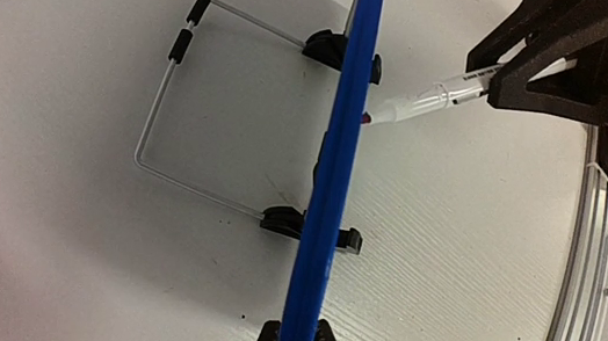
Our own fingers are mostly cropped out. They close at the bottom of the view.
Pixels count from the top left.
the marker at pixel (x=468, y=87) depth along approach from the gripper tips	0.067m
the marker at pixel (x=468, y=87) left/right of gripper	right
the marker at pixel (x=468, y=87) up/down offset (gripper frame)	up: 0.044m
